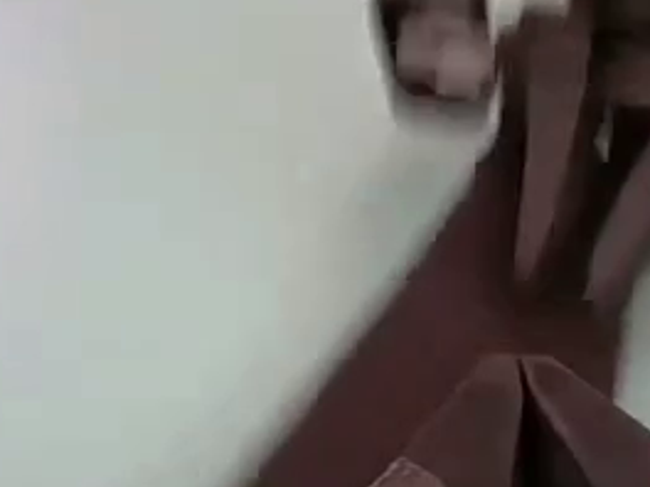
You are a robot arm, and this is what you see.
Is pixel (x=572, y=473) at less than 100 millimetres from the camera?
yes
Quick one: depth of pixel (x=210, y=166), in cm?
approx. 27.2 centimetres
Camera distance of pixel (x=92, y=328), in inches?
approx. 8.0 inches
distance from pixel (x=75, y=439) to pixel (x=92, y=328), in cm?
approx. 3.5 centimetres
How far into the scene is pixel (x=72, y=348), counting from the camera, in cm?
approx. 19.7 centimetres
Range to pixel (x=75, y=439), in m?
approx. 0.175 metres
